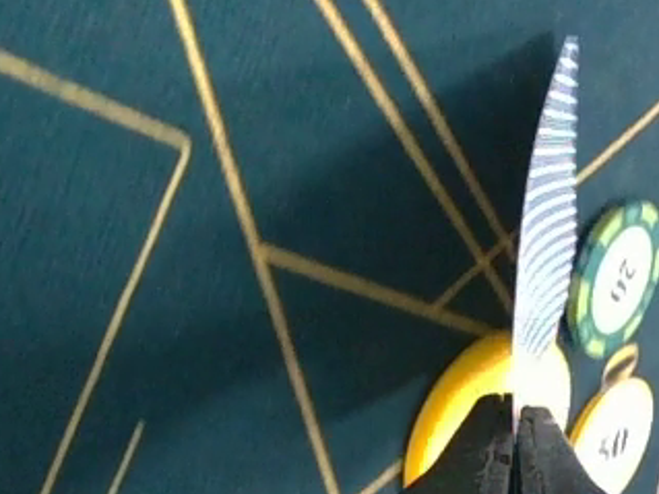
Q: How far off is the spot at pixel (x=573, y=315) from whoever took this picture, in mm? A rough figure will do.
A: approx. 205mm
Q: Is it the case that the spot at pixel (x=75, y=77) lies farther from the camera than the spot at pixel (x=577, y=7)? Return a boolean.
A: false
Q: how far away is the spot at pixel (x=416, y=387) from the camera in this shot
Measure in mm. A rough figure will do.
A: approx. 182mm
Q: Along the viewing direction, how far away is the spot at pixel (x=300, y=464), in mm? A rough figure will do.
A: approx. 168mm
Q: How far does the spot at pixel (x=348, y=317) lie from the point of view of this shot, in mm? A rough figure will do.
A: approx. 165mm
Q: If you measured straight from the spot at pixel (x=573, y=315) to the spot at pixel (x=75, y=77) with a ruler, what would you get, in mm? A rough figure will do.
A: approx. 126mm
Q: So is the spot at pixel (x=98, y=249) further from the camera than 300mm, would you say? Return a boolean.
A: false
